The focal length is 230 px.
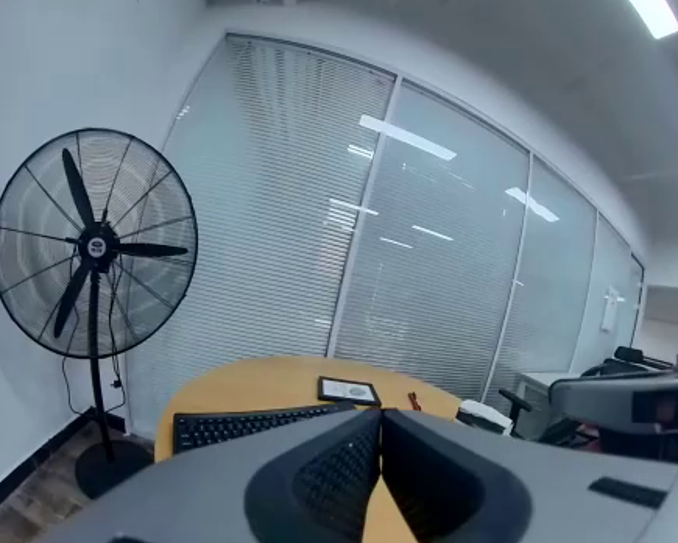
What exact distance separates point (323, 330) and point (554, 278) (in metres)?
1.699

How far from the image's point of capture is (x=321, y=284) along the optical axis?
1.140 m

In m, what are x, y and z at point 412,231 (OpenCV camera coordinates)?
(0.377, -0.213, 1.189)

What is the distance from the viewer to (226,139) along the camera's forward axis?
1.080 meters

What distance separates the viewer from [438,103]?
3.999 feet

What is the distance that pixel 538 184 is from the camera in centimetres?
131.1

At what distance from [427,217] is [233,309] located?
1084 mm

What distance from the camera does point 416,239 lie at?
1.191 meters

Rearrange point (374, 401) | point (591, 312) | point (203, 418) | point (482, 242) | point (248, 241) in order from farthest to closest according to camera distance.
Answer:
1. point (591, 312)
2. point (482, 242)
3. point (248, 241)
4. point (374, 401)
5. point (203, 418)

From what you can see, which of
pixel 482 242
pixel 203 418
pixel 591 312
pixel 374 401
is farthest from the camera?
pixel 591 312

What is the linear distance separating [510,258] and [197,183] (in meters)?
1.813

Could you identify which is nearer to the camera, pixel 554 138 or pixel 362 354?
pixel 362 354

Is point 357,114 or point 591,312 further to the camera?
point 591,312

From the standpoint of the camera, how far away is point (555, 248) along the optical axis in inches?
52.40

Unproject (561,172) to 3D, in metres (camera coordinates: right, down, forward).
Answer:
(1.719, -0.857, 1.330)

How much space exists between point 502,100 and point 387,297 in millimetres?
1647

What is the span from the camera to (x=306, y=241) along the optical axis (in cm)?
113.1

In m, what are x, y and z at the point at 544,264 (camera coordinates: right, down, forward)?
(1.457, -0.086, 1.315)

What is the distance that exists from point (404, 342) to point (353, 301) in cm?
35.9

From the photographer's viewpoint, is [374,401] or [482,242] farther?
[482,242]

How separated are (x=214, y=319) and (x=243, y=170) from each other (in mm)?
710

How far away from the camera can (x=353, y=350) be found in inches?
45.13

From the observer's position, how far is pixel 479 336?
4.076ft
